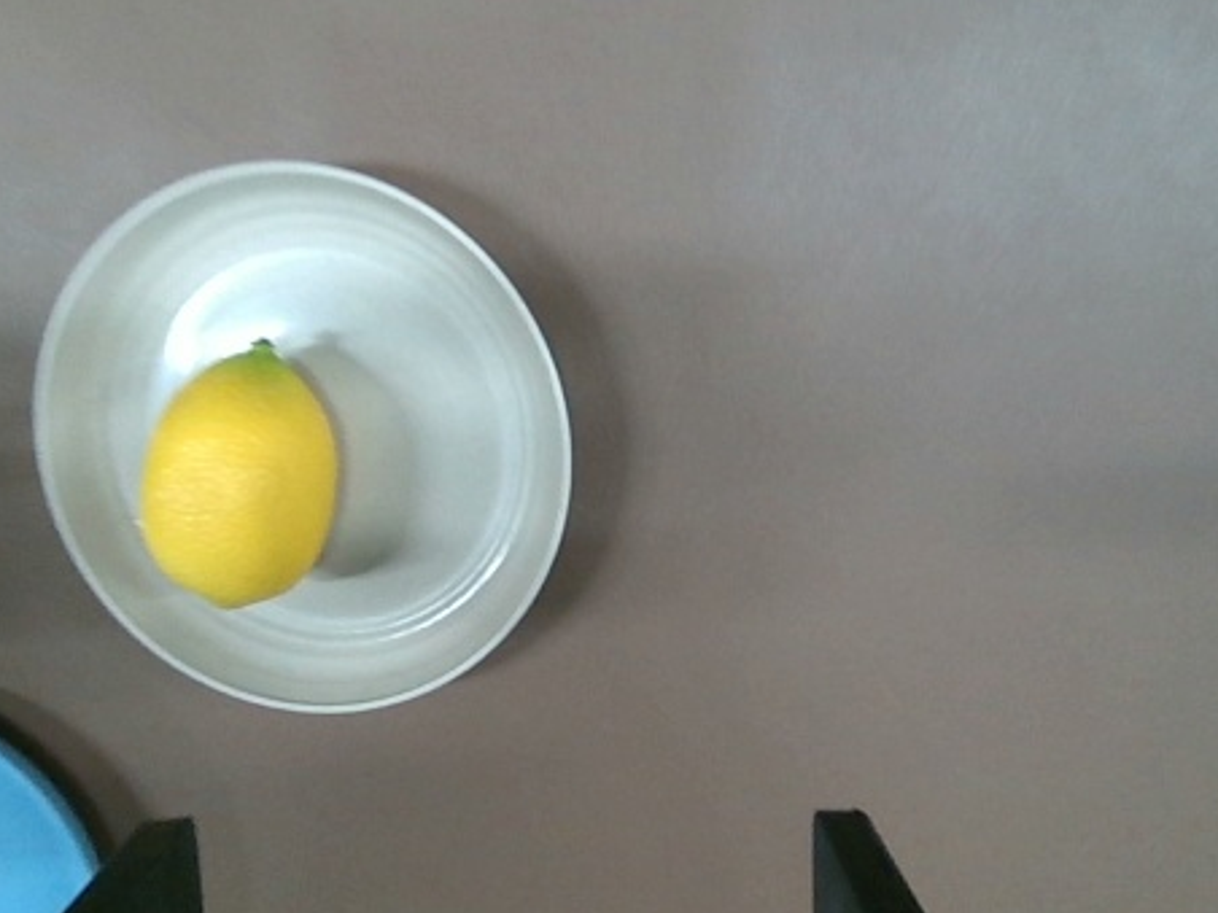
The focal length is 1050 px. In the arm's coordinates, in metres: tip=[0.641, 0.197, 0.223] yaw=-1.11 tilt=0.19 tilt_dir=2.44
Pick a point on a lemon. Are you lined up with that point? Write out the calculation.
Lemon: at (238, 483)
Going straight down, the gripper lands at: (646, 498)
Gap right in the picture ≈ -0.123 m
Gap up in the picture ≈ 0.018 m
Picture right, in the arm's axes = (cos(yaw), sin(yaw)) = (cos(-1.11), sin(-1.11)) = (0.445, -0.896)
Picture up, in the arm's axes = (-sin(yaw), cos(yaw)) = (0.896, 0.445)
Move = gap right × picture right + gap up × picture up = -0.123 × (0.445, -0.896) + 0.018 × (0.896, 0.445) = (-0.039, 0.118) m
New position = tip + move = (0.641, 0.197) + (-0.039, 0.118) = (0.602, 0.315) m
Length of the move = √((-0.039)² + 0.118²) = 0.124 m
Lined up (within 0.02 m)? 0.124 ≥ 0.02, so no
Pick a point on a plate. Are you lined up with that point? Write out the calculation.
Plate: at (305, 257)
Going straight down, the gripper lands at: (646, 498)
Gap right in the picture ≈ -0.121 m
Gap up in the picture ≈ 0.088 m
Picture right, in the arm's axes = (cos(yaw), sin(yaw)) = (cos(-1.11), sin(-1.11)) = (0.445, -0.896)
Picture up, in the arm's axes = (-sin(yaw), cos(yaw)) = (0.896, 0.445)
Move = gap right × picture right + gap up × picture up = -0.121 × (0.445, -0.896) + 0.088 × (0.896, 0.445) = (0.025, 0.148) m
New position = tip + move = (0.641, 0.197) + (0.025, 0.148) = (0.666, 0.345) m
Length of the move = √(0.025² + 0.148²) = 0.150 m
Lined up (within 0.02 m)? 0.150 ≥ 0.02, so no
